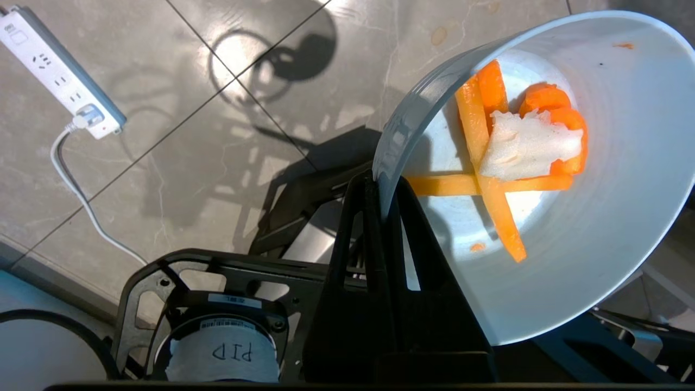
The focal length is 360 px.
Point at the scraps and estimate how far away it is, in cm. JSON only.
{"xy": [516, 147], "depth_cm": 12.0}
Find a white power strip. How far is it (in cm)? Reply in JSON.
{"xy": [59, 71], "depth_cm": 58.2}
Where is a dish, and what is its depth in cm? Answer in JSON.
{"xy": [598, 228], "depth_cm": 13.6}
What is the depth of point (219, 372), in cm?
21.8
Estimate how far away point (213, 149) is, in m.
0.720
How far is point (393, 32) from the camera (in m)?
0.666
